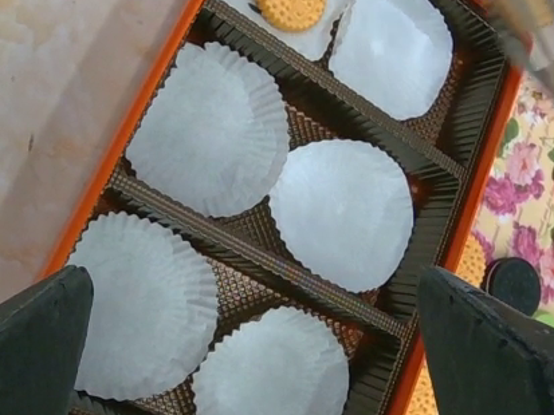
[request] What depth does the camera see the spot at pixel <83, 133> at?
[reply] About 30.8 centimetres
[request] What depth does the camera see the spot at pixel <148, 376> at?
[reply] About 29.8 centimetres
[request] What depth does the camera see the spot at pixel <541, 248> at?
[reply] About 44.3 centimetres
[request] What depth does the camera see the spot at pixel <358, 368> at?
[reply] About 35.4 centimetres
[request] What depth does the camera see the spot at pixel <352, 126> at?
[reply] About 35.1 centimetres
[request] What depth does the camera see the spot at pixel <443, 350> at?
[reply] About 12.9 centimetres
